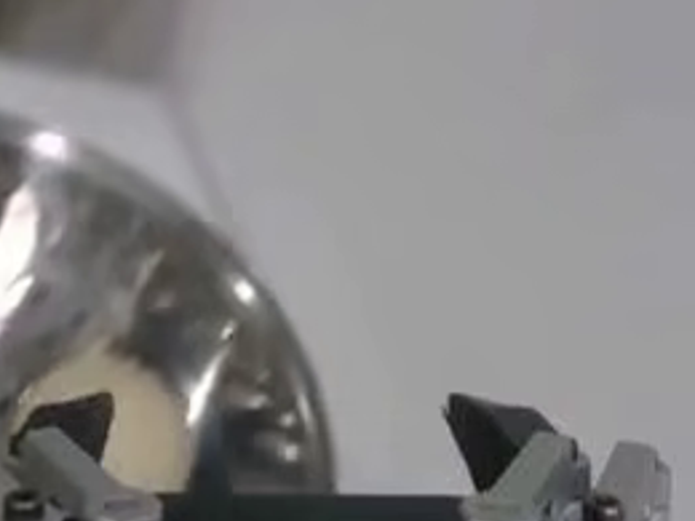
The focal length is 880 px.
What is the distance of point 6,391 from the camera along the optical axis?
374 mm

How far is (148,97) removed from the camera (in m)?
0.889

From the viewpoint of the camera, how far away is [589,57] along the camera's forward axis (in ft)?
1.642

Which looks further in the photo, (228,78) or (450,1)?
(228,78)

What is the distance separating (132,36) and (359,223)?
0.552m

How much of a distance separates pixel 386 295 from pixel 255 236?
0.194 m

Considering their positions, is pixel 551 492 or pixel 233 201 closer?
pixel 551 492

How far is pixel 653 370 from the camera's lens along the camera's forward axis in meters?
0.456

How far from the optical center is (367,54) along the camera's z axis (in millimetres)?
668

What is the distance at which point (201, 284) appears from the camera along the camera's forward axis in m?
0.397

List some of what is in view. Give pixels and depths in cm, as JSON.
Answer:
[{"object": "steamer", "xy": [257, 364], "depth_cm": 37.2}]

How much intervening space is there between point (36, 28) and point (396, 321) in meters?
1.072

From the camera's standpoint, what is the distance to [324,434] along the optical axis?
1.146 ft

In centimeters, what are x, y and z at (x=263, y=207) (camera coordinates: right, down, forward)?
(-7.7, -4.8, 77.8)

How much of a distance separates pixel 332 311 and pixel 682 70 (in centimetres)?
31.7

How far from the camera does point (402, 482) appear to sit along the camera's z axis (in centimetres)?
59.6

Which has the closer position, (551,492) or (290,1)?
(551,492)

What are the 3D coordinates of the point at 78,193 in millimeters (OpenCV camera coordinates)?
(-131, -32, 411)
